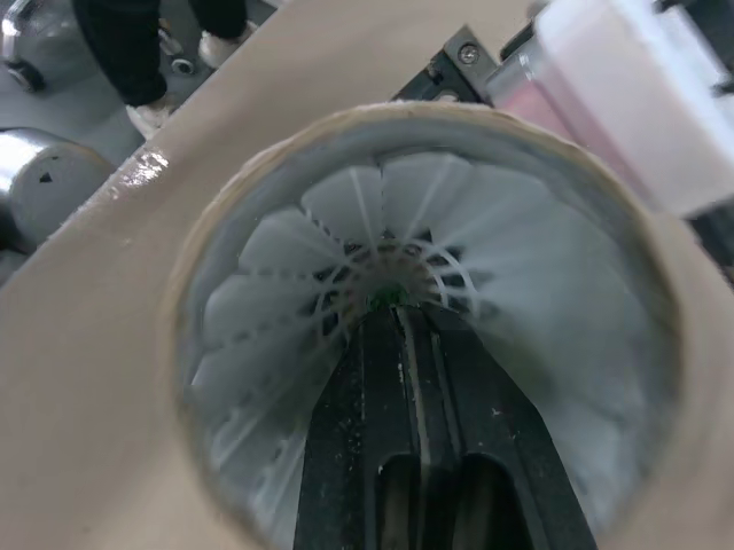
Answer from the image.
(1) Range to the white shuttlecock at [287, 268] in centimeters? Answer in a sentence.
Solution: I'd estimate 9 cm.
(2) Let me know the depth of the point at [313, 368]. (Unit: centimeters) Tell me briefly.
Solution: Estimated at 9 cm.
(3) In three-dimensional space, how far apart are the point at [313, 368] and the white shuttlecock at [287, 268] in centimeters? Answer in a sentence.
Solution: They're about 2 cm apart.
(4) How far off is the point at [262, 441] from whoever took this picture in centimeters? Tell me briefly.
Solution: Close to 8 cm.
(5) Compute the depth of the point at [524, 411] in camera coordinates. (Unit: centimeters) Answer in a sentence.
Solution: The depth is 6 cm.
